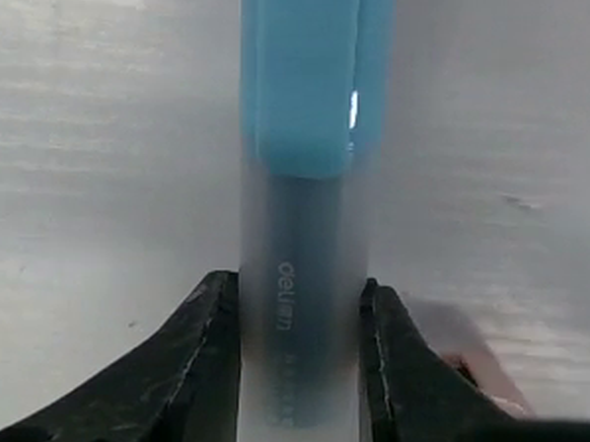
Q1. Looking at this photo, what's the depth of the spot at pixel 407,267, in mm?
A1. 189 millimetres

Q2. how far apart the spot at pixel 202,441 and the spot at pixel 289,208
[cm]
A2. 4.1 centimetres

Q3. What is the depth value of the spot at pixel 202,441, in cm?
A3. 10.0 centimetres

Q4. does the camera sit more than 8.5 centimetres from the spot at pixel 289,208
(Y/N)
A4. Y

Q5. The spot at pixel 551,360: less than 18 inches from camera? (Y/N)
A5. Y

